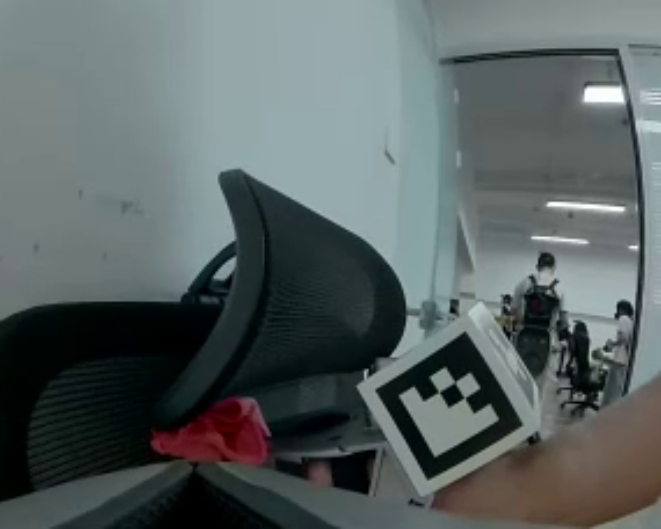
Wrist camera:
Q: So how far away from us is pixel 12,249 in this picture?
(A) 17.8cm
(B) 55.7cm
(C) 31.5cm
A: A
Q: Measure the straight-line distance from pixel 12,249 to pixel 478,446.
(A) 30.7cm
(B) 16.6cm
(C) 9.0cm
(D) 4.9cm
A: A
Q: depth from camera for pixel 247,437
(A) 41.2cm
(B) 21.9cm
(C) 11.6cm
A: B
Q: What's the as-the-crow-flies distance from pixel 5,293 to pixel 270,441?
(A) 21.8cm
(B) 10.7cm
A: A
